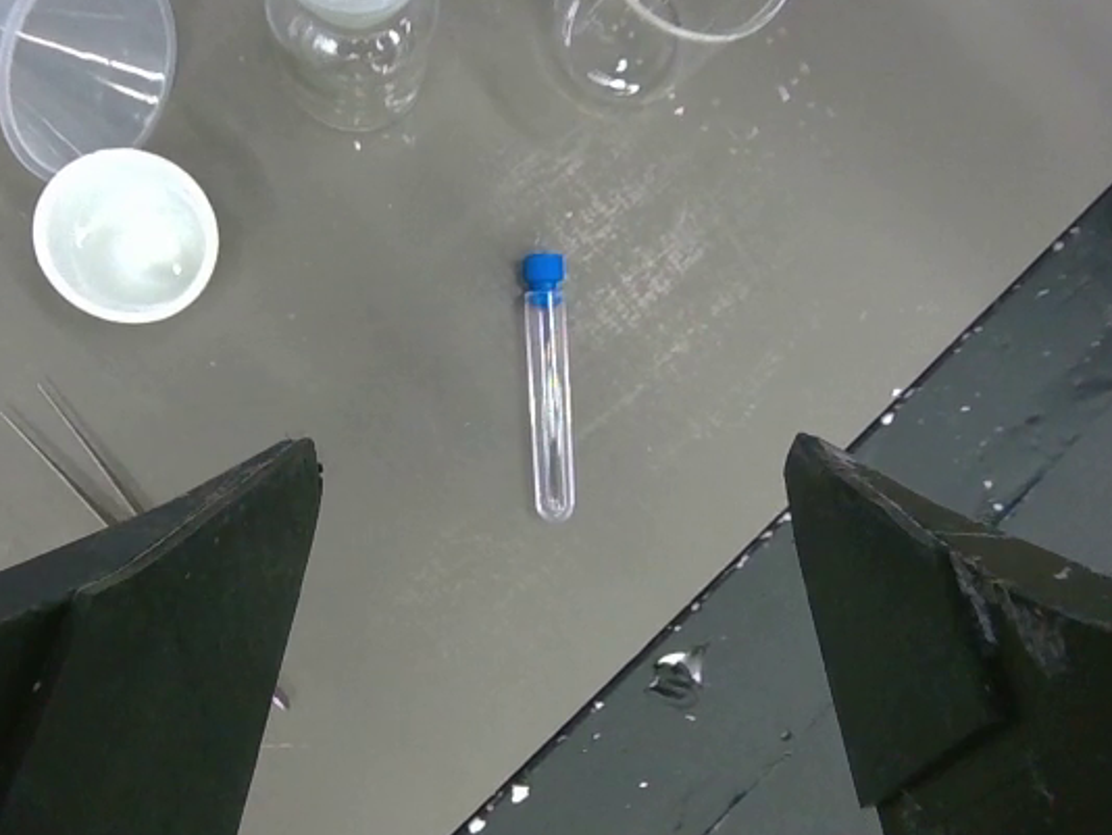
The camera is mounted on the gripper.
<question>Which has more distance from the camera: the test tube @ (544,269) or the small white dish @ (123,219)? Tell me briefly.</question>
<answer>The farther one is the test tube.</answer>
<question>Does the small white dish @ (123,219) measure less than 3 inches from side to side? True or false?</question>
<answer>True</answer>
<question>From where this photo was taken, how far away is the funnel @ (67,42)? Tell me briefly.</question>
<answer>8.8 inches, roughly.</answer>
